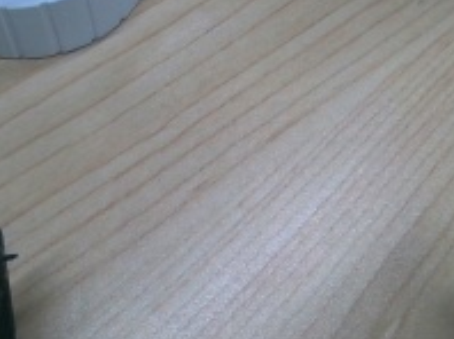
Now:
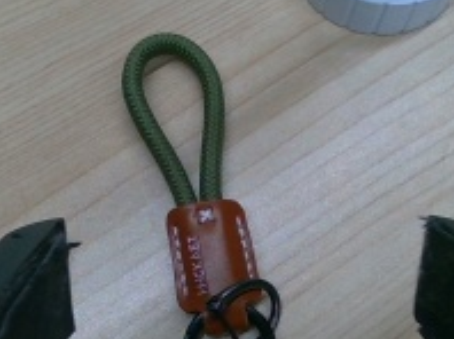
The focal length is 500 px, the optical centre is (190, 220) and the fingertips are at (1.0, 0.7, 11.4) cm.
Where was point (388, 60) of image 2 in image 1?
[37, 89]
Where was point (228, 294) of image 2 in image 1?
out of view
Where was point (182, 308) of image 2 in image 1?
out of view
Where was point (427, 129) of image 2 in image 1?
[82, 172]
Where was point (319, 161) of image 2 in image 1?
out of view
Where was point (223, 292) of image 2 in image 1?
out of view
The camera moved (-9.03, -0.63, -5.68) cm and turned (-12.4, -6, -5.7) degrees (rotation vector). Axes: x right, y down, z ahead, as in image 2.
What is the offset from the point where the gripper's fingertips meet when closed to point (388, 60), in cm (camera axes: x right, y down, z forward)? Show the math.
Same point in image 1: (37, 89)
Lens distortion: small
Without the rotation = (37, 89) rotated by (12.4, 6, 5.7) degrees = (102, -44)
Parallax in x = 102 - 388 = -286 px
Pixels from centre = 102 - 190 = -88 px
Depth = (focal length * move right - pixels from centre * move ahead) / parallax = (500 * (-9.03) - (-88) * (-5.68)) / (-286) = (-4515 - 499.84) / (-286) = -5014.84 / (-286) = 17.5 cm
Right of the camera = (x - centre x) * depth / focal length = (388 - 190) * 17.5 / 500 = 6.9 cm
Down from the camera = (y - centre y) * depth / focal length = (60 - 220) * 17.5 / 500 = -5.6 cm
Offset = (right, down, depth) - fingertips = (6.9, -5.6, 17.5) - (1.0, 0.7, 11.4) = (5.9, -6.3, 6.1) cm
Would closing now pinch that exact spot? no
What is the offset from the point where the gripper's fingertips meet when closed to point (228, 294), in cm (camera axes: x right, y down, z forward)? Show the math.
Same point in image 1: out of view, so can't triangulate
Depth by eye ~ 14.4 cm
Right of the camera = (x - centre x) * depth / focal length = (228 - 190) * 14.4 / 500 = 1.1 cm
Down from the camera = (y - centre y) * depth / focal length = (294 - 220) * 14.4 / 500 = 2.1 cm
Offset = (right, down, depth) - fingertips = (1.1, 2.1, 14.4) - (1.0, 0.7, 11.4) = (0.1, 1.4, 3.0) cm
Would closing now pinch that exact spot? no
